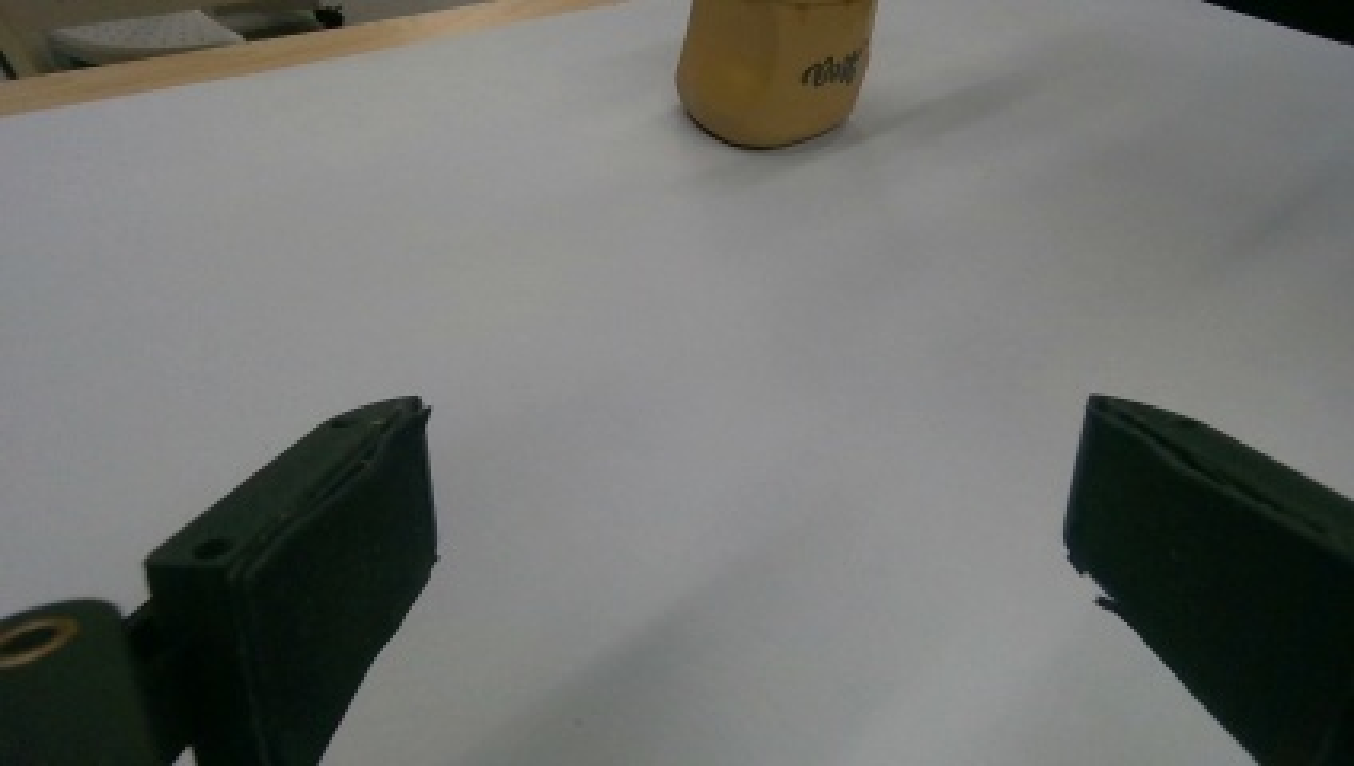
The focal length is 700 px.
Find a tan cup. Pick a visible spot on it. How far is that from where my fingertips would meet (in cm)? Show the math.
Where the fingertips would meet: at (736, 429), depth ≈ 11.4 cm
Tan cup: at (774, 52), depth ≈ 27.3 cm
Ahead = object depth - fingertip depth = 27.3 - 11.4 = 15.9 cm
Right of the fingertips ≈ 2.9 cm
Down from the fingertips ≈ -13.8 cm
Total distance = √(ahead² + right² + down²) = √(15.9² + 2.9² + (-13.8)²) = 21.3 cm
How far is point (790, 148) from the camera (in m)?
0.31
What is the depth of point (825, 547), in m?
0.17
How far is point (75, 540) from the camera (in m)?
0.15
